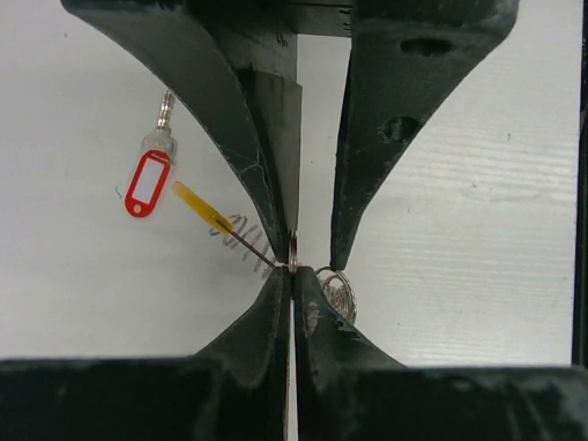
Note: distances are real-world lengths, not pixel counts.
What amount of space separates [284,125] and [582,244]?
0.24 meters

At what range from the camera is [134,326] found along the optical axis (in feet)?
1.01

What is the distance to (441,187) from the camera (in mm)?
293

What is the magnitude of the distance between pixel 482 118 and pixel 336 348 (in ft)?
0.84

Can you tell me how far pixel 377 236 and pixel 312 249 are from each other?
1.70 inches

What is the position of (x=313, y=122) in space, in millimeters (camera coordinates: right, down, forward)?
(13, -66, 304)

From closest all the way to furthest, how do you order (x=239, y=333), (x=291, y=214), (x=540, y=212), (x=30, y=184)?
(x=239, y=333) < (x=291, y=214) < (x=540, y=212) < (x=30, y=184)

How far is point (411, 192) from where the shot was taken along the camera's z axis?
29.4cm

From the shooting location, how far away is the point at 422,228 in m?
0.29

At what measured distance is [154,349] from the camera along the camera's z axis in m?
0.30

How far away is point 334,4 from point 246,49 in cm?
2.4

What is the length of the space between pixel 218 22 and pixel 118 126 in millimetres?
274

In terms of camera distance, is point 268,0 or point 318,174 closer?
point 268,0

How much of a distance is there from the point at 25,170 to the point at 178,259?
0.13m

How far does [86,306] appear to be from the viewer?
1.023 ft

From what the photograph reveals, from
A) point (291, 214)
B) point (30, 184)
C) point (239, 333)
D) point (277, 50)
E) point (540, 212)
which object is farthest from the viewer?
point (30, 184)

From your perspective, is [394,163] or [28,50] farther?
[28,50]

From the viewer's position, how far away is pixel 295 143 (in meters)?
0.15

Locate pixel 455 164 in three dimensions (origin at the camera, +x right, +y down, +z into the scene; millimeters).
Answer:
(106, -37, 293)

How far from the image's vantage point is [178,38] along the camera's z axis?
2.73 inches

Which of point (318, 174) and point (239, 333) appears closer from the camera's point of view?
point (239, 333)

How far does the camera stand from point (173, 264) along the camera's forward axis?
307mm

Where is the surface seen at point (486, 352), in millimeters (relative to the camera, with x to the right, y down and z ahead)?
(122, 83, 282)
